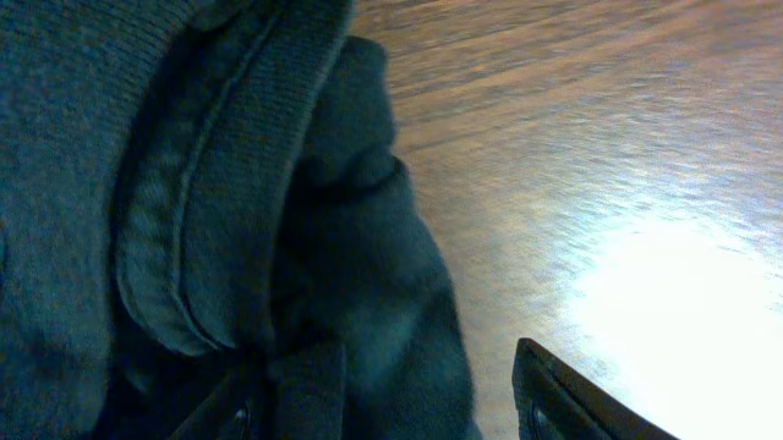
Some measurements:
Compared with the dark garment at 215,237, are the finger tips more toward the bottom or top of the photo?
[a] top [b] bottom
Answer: [b] bottom
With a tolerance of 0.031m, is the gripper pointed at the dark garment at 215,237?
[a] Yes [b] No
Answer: [b] No
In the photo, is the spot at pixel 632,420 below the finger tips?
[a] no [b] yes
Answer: [b] yes
